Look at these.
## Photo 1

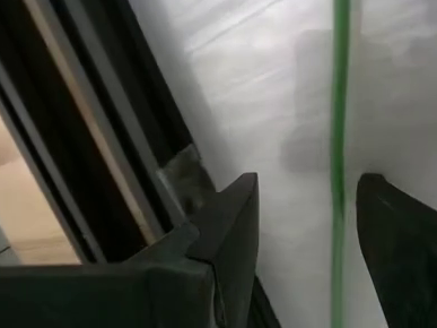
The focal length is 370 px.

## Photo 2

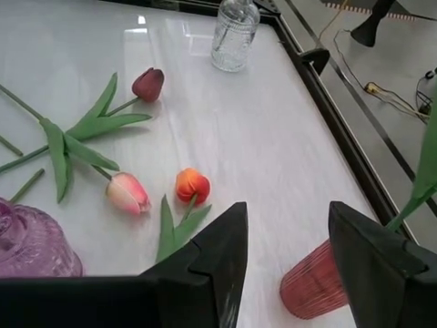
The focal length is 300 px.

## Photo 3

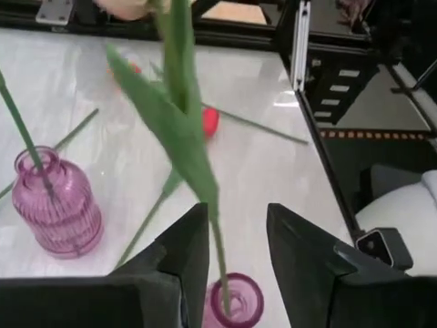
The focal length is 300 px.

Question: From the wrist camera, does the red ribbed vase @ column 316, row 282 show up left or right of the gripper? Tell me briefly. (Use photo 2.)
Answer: Right.

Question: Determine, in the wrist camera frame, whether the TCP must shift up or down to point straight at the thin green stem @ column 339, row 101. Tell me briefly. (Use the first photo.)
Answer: Should be up.

